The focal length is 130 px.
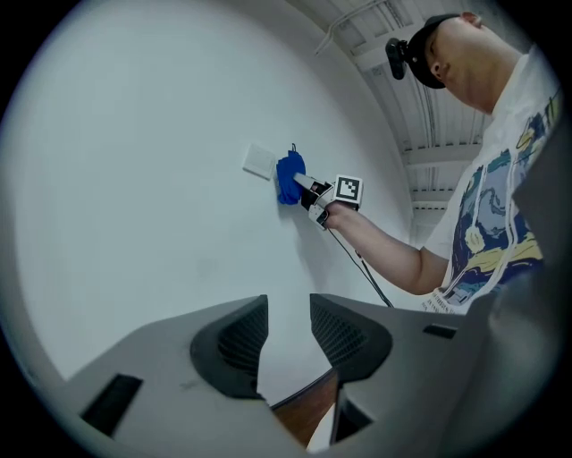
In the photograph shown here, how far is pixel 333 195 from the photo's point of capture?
311 mm

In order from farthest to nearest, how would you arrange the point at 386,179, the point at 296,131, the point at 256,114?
the point at 386,179, the point at 296,131, the point at 256,114

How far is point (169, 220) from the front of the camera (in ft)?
0.788

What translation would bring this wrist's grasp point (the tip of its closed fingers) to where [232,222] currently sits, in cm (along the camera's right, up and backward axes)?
(-14.9, 7.0, -22.4)

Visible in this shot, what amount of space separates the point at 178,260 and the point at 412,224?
4899 millimetres

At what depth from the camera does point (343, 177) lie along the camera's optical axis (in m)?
0.305

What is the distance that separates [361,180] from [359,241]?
149mm

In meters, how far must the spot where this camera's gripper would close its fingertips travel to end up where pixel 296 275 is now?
0.381

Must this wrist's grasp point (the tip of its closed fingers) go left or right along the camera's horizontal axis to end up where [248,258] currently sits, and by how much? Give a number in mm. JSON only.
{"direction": "left", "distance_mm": 118}

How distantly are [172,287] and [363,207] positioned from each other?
0.981m

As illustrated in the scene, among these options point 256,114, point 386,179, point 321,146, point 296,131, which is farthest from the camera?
point 386,179

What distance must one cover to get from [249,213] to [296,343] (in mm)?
581

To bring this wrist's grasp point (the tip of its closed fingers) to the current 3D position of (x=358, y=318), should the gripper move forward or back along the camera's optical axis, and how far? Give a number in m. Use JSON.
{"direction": "back", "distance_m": 0.046}

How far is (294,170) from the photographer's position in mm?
376

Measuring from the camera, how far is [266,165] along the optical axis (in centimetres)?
37.6

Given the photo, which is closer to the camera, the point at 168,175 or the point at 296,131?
the point at 168,175

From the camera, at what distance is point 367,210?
0.849 m

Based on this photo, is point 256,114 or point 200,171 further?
point 256,114

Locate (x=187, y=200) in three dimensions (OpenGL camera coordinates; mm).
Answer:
(-227, 63, -262)

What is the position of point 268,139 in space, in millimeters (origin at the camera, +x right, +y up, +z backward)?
(-59, 281, -380)

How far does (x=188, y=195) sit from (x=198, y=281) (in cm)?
20.6

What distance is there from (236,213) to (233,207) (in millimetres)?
18

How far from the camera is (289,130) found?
1.393ft

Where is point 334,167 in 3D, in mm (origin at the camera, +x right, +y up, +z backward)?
(227, 293, -597)

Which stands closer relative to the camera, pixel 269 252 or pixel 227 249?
pixel 227 249

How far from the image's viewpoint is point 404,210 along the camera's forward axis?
6.754 feet

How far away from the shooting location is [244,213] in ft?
1.156
